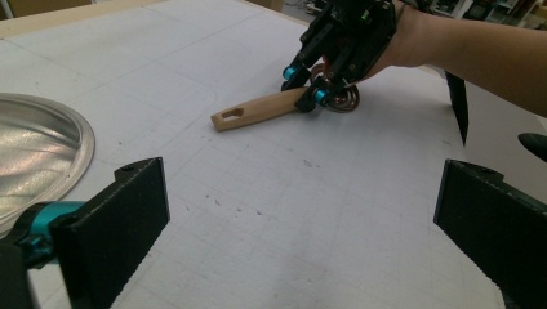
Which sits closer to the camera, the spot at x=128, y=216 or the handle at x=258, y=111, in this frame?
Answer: The spot at x=128, y=216.
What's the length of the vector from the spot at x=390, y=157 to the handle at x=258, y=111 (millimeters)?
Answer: Roughly 145 mm.
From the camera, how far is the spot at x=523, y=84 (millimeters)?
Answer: Roughly 312 mm.
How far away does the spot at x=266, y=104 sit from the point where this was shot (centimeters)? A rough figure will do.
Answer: Roughly 28 cm.
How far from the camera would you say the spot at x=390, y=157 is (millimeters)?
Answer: Roughly 291 mm.
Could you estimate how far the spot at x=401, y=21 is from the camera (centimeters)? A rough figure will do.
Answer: Roughly 28 cm.
